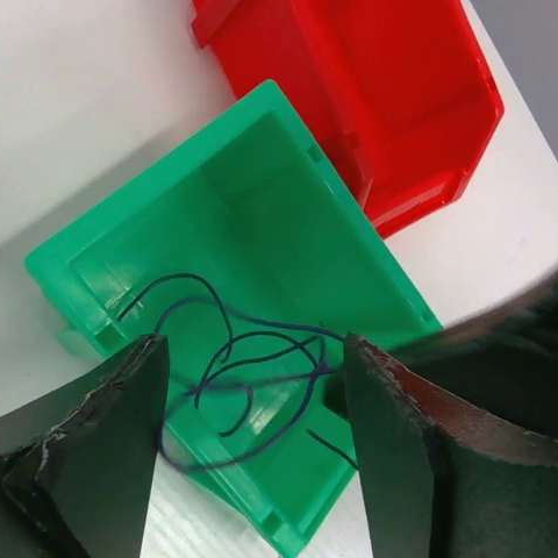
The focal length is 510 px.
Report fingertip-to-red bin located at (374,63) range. roughly 0.239 meters
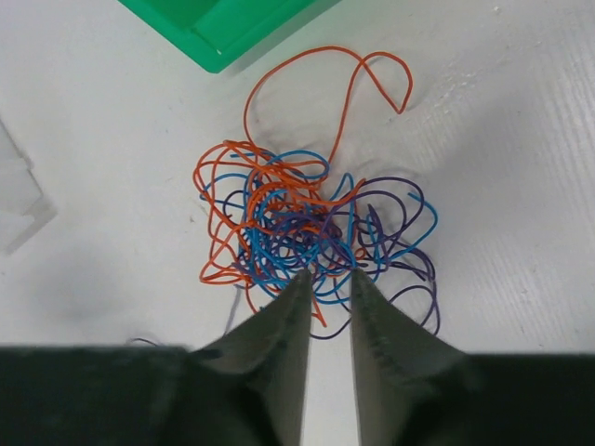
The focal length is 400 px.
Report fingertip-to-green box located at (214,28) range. roughly 0.157 meters
